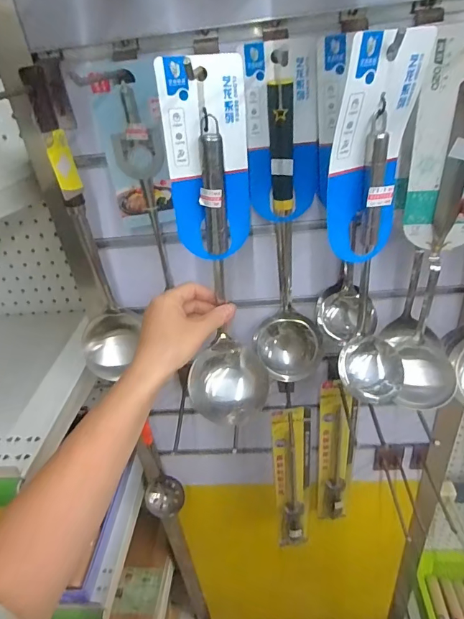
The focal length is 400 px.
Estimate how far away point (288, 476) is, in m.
0.61
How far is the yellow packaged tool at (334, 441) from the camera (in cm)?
64.7
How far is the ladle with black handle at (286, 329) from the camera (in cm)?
46.7
